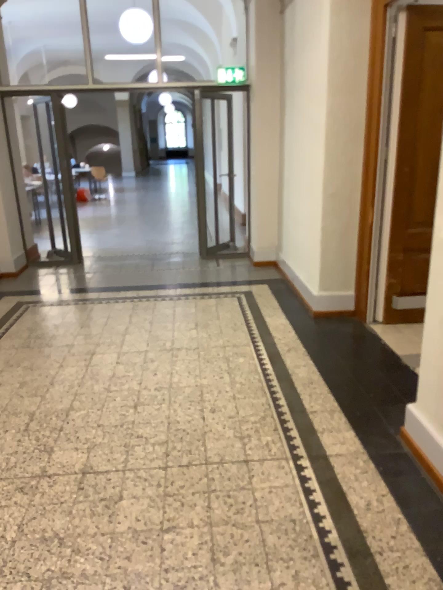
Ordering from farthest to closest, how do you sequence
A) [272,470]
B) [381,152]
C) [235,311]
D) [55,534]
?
[235,311], [381,152], [272,470], [55,534]

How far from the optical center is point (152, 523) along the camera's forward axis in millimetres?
2039

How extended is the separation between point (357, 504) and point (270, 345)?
5.65ft

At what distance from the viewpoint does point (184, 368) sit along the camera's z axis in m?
3.41

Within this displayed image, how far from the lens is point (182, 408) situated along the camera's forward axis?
2910 millimetres

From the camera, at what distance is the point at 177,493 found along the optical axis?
2.20 m

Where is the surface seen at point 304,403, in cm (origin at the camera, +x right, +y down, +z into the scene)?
(51, 69, 292)

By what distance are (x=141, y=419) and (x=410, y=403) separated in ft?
5.02

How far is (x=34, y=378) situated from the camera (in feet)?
10.9

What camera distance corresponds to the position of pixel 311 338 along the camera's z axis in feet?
12.6

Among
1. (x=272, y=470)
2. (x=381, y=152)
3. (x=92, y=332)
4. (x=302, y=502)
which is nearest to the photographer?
(x=302, y=502)

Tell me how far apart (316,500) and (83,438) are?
1280 millimetres

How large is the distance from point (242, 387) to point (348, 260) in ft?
5.40

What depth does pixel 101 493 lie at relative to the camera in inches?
87.4

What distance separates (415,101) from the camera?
358cm

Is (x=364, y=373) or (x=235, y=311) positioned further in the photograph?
(x=235, y=311)

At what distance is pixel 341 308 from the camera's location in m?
4.26

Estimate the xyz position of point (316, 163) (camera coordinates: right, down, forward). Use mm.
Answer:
(799, -1046, 4055)

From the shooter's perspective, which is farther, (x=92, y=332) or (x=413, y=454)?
(x=92, y=332)

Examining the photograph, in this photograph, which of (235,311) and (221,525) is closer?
(221,525)

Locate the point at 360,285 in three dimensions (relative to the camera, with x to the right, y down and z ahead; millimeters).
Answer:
(1180, -23, 4102)

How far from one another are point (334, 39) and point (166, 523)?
11.5 ft

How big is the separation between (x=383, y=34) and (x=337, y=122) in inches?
26.4
